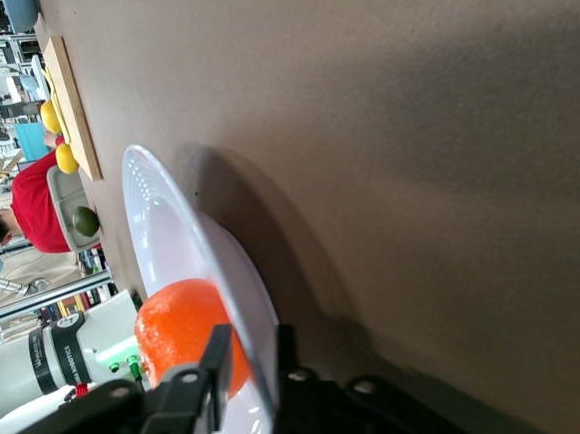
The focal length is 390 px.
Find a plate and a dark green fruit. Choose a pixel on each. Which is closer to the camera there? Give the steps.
Plate: pixel (180, 244), depth ≈ 26.5 cm
Dark green fruit: pixel (84, 217), depth ≈ 106.9 cm
Compare the depths: 26.5 < 106.9
Answer: plate
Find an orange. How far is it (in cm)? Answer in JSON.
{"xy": [175, 321], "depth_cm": 17.9}
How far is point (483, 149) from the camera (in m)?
0.080
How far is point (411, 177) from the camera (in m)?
0.098
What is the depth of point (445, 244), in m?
0.095
